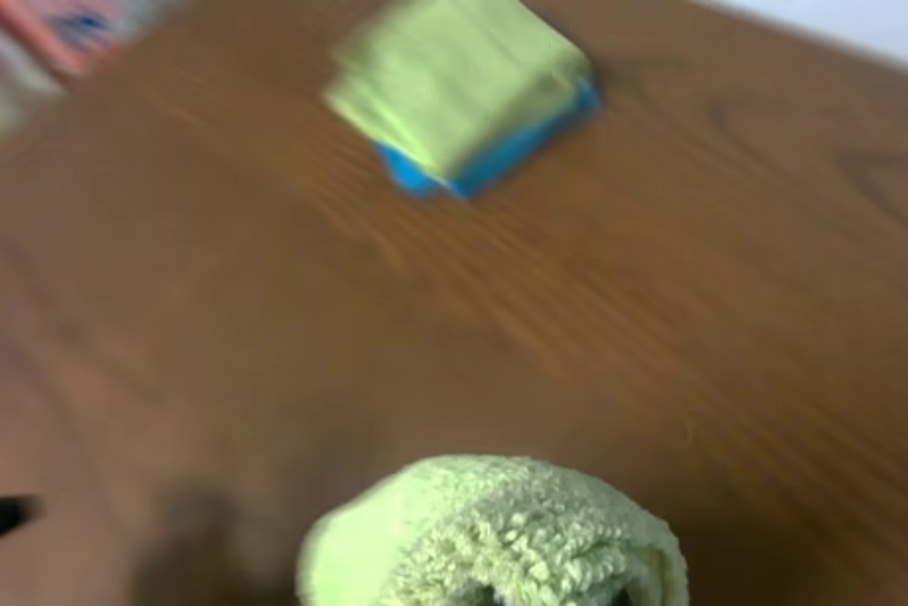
fingertip offset to the green cloth near <462, 70>: Left 6cm, then up 7cm, then forward 42cm
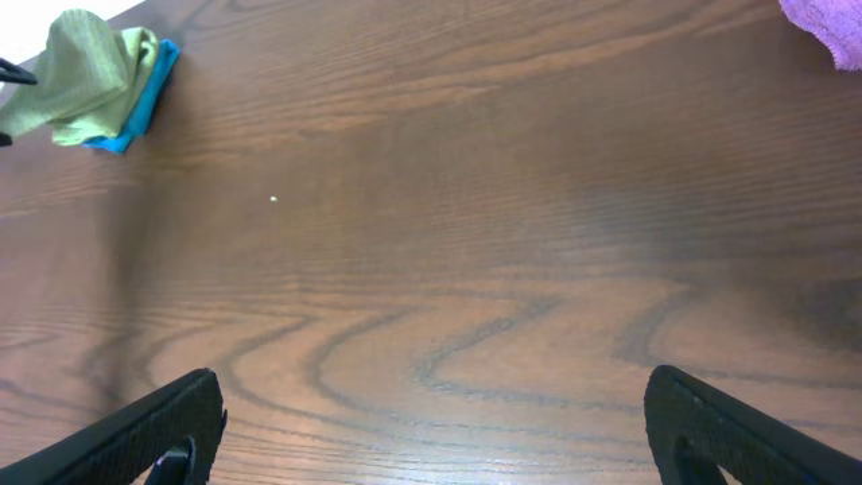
fingertip offset to the purple cloth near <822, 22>: Right 24cm, then up 8cm, then forward 22cm
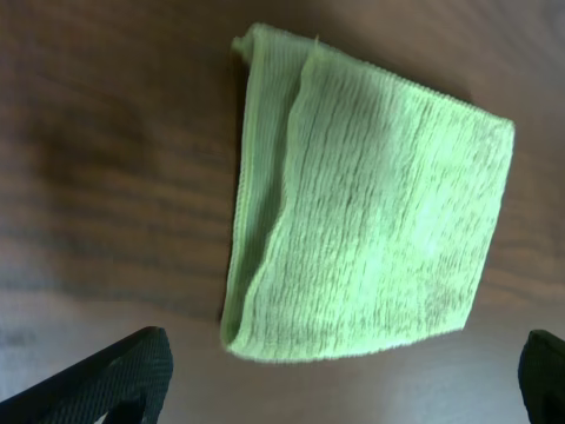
fingertip offset to the green cloth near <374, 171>: Right 2cm, then up 1cm, then forward 9cm
